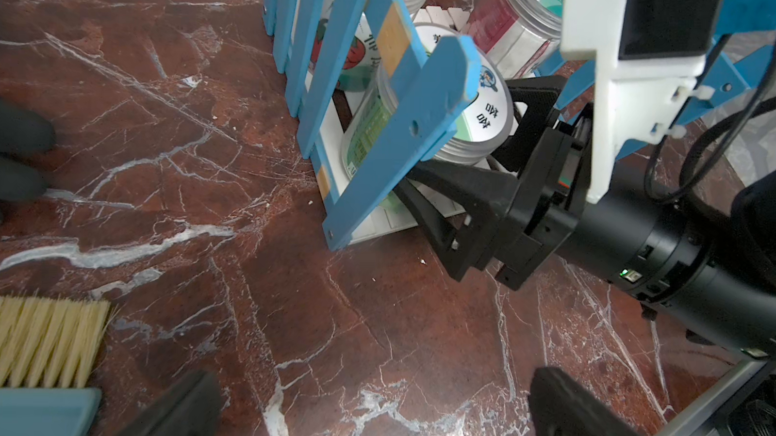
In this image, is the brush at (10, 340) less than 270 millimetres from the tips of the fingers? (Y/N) Y
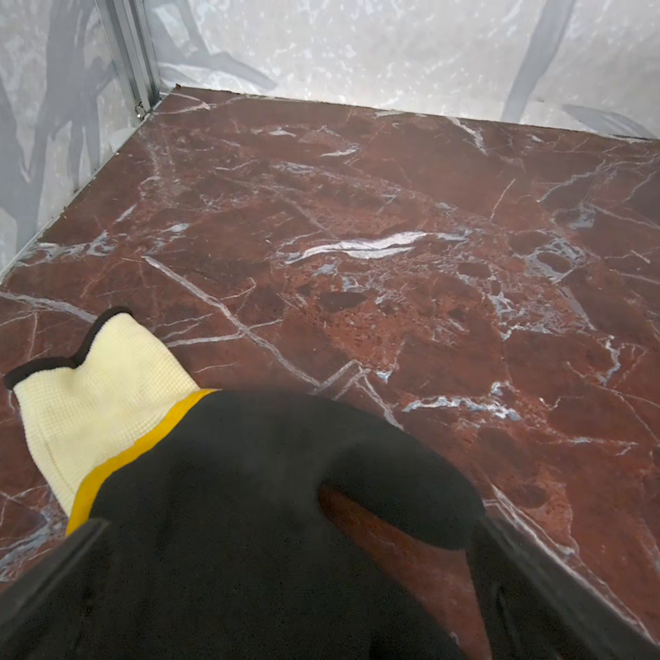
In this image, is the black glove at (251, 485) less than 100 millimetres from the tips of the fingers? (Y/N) Y
